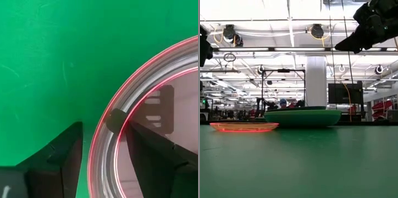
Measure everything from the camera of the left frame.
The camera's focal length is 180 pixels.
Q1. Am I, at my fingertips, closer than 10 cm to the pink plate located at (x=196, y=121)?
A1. Yes

